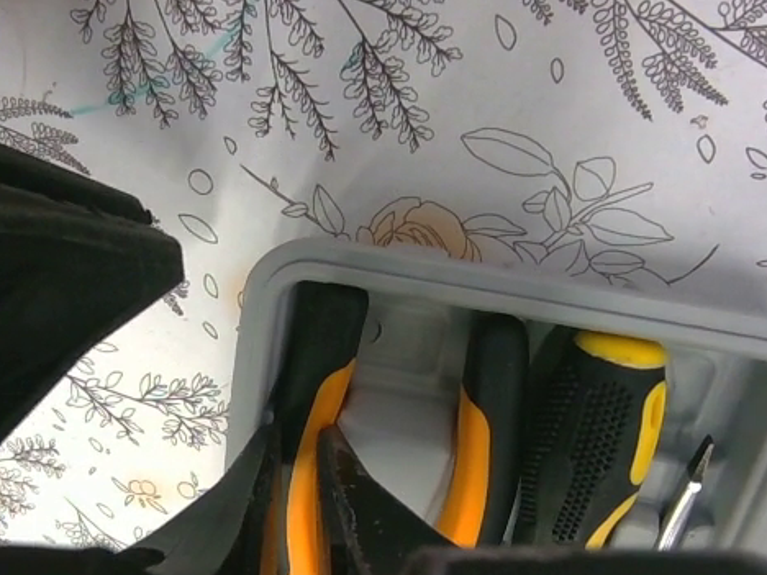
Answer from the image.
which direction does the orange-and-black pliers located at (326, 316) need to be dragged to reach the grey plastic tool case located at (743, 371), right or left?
Right.
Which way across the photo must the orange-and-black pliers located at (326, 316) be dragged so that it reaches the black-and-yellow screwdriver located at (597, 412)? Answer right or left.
Right.
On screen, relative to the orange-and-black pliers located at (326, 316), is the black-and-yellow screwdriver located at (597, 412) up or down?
Down.
